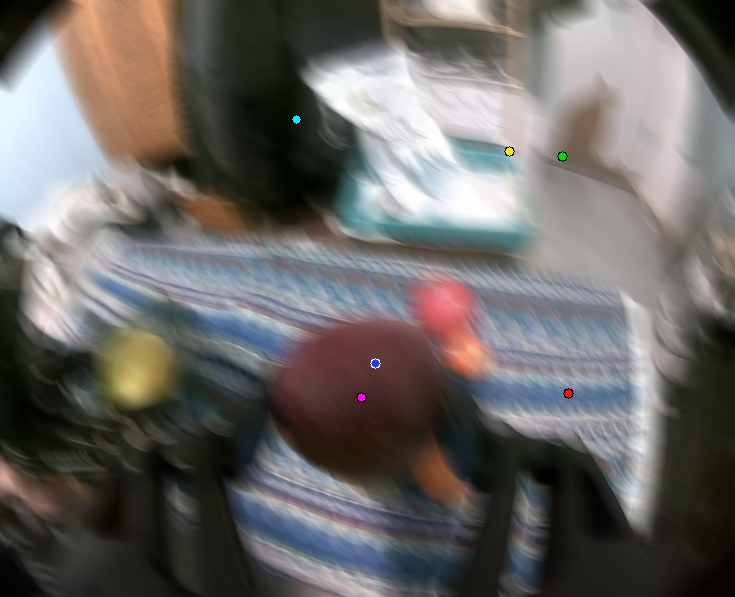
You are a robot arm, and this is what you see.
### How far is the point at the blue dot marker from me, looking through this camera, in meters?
~0.085 m

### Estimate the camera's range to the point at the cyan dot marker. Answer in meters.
~0.537 m

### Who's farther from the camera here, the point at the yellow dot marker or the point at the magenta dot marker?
the point at the yellow dot marker

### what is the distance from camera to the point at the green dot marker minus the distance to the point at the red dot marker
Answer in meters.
~0.829 m

